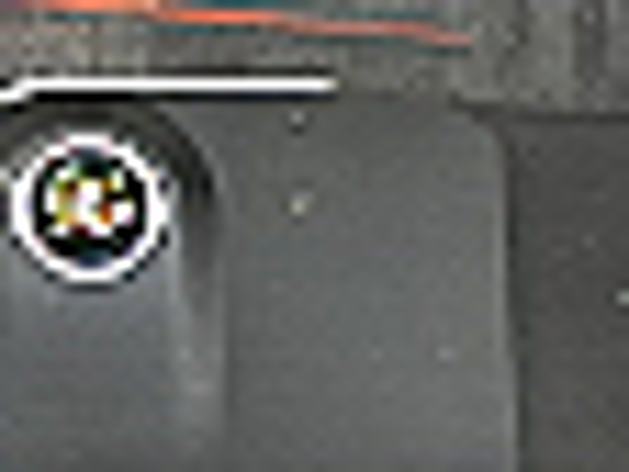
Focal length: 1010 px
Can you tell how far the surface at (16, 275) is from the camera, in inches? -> The range from the camera to the surface at (16, 275) is 14.8 inches.
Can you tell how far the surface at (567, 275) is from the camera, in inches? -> The range from the camera to the surface at (567, 275) is 18.7 inches.
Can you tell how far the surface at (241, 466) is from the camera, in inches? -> The range from the camera to the surface at (241, 466) is 15.0 inches.
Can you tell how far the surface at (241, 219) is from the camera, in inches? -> The range from the camera to the surface at (241, 219) is 15.9 inches.
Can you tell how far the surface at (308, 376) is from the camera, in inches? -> The range from the camera to the surface at (308, 376) is 15.6 inches.
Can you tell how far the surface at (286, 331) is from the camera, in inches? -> The range from the camera to the surface at (286, 331) is 15.7 inches.
